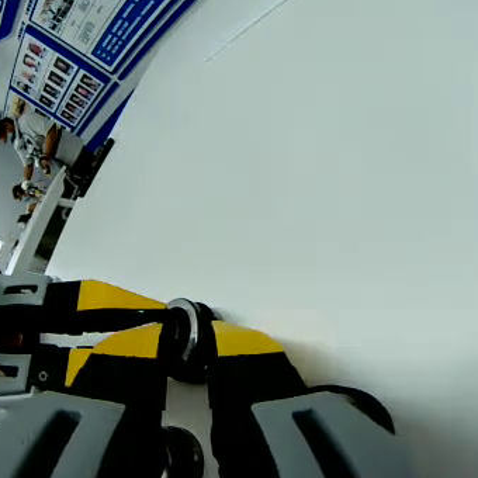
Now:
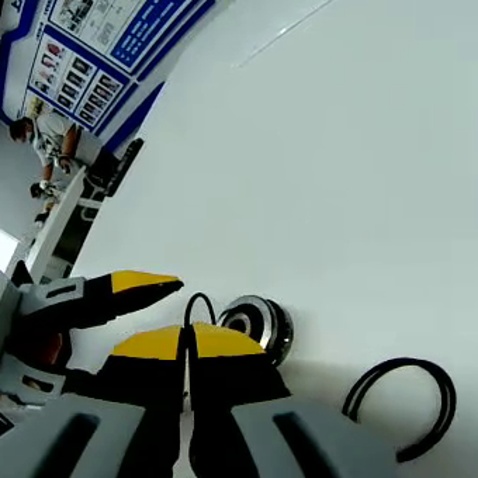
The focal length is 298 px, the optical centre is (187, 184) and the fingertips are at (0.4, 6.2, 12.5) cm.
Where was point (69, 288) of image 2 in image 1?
[31, 287]
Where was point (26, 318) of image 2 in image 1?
out of view
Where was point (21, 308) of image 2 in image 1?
out of view
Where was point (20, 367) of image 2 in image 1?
out of view
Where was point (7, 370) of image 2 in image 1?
out of view
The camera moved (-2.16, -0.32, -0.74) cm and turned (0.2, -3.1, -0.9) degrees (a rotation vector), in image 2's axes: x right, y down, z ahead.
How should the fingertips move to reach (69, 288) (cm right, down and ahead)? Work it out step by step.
In image 1: (31, 287)
Lens distortion: too large to triangulate
Depth by eye ≈ 19.5 cm
Right of the camera ≈ -8.5 cm
Down from the camera ≈ 7.6 cm
From the fingertips = (right, down, depth) - fingertips = (-8.5, 7.6, 19.5) - (0.4, 6.2, 12.5) = (-8.9, 1.4, 7.0) cm
Between the fingers? no
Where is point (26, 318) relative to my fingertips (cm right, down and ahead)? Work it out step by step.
In image 1: out of view, so can't triangulate
Depth by eye ≈ 17.2 cm
Right of the camera ≈ -11.3 cm
Down from the camera ≈ 9.5 cm
From the fingertips = (right, down, depth) - fingertips = (-11.3, 9.5, 17.2) - (0.4, 6.2, 12.5) = (-11.7, 3.3, 4.7) cm
Between the fingers? no
